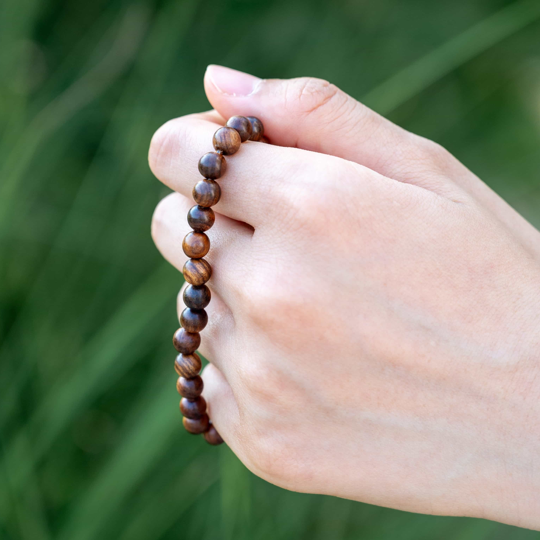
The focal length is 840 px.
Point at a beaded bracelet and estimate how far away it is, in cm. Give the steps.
Pixel: (202, 272)
Edge pixels: (185, 427), (233, 116)
Apparent span = sqrt((233 - 185)^2 + (427 - 116)^2) = 315 px
True span ≈ 7.6 cm
Distance from the camera = focal length * true span / apparent span = 840 * 7.6 / 315 = 20.3 cm
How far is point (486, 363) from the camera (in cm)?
19.5
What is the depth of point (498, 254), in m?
0.200
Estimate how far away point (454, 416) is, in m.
0.196
